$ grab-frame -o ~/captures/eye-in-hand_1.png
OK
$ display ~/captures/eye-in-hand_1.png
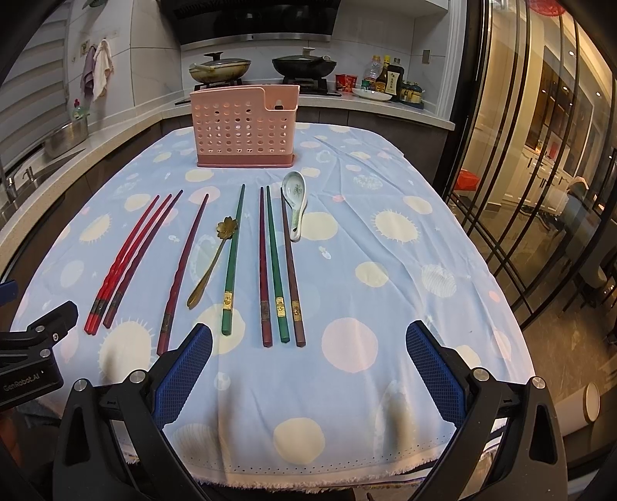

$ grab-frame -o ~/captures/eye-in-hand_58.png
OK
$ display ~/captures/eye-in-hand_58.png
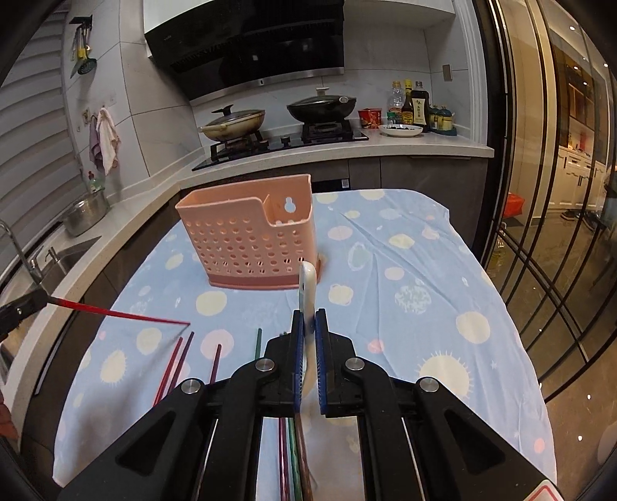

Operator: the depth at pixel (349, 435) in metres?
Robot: 0.176 m
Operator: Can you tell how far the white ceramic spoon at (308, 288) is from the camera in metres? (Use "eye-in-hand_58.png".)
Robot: 0.112 m
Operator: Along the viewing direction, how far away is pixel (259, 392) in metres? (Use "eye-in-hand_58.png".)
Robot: 0.064 m
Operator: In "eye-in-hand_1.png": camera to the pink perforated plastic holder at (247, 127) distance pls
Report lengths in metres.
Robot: 0.345 m
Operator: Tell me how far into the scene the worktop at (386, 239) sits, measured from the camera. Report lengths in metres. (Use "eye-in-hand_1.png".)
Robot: 0.277 m
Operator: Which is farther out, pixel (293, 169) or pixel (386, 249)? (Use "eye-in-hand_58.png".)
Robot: pixel (293, 169)
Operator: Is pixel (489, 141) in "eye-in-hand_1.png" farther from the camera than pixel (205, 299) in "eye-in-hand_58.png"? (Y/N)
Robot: Y
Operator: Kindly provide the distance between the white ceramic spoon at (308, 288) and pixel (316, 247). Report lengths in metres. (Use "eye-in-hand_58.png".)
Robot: 0.216 m
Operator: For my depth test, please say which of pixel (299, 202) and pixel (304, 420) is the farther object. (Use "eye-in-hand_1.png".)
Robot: pixel (299, 202)
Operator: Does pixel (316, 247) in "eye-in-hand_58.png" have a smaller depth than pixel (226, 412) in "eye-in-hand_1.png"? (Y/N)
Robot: N
